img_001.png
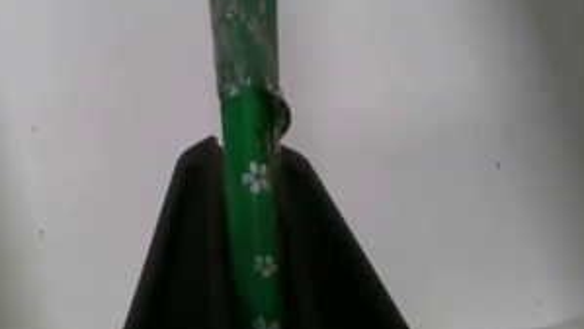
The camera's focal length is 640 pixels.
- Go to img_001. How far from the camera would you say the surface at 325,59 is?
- 278 mm.
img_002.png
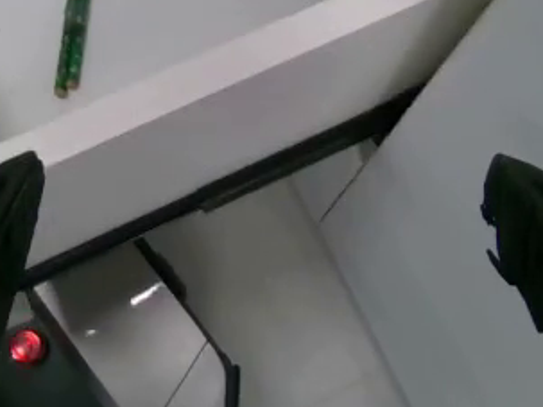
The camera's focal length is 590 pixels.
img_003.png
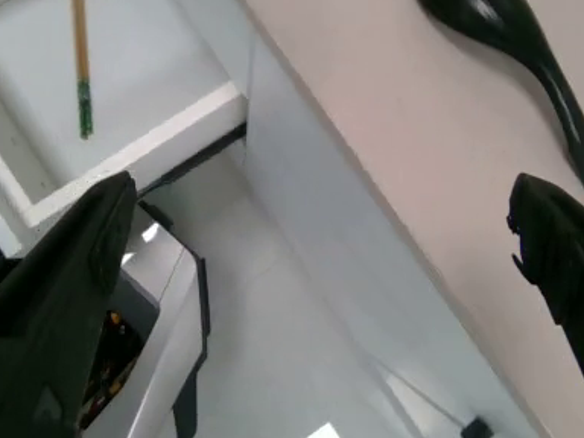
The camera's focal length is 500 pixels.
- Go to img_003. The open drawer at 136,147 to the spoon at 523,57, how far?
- 378 mm.
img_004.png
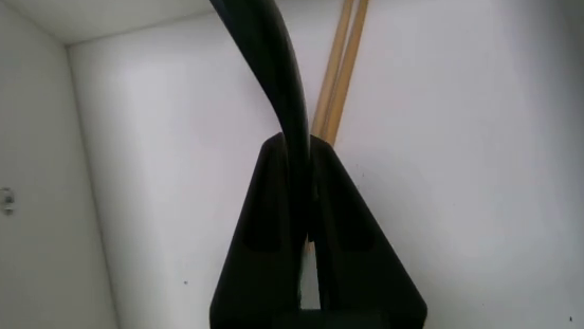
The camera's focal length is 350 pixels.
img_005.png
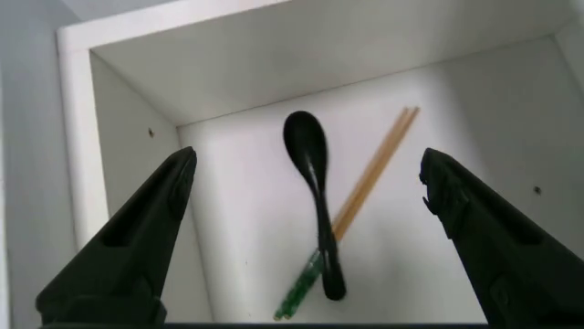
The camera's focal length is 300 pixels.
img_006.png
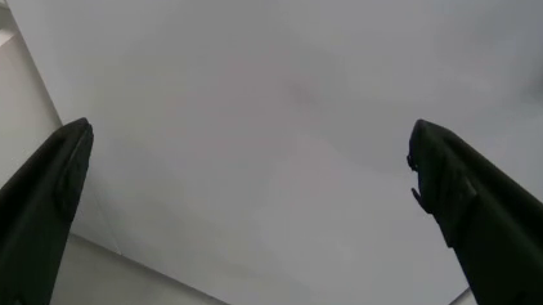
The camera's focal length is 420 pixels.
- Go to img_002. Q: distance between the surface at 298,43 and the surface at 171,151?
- 78 mm.
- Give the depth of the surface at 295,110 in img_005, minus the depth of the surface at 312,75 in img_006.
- 65 mm.
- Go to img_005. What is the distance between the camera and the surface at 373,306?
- 265 mm.
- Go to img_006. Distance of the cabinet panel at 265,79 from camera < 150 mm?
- No.
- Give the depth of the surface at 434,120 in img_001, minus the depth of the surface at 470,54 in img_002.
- 38 mm.
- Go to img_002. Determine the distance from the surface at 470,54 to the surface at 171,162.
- 142 mm.
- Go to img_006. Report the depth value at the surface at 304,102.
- 259 mm.
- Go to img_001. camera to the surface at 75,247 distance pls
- 256 mm.
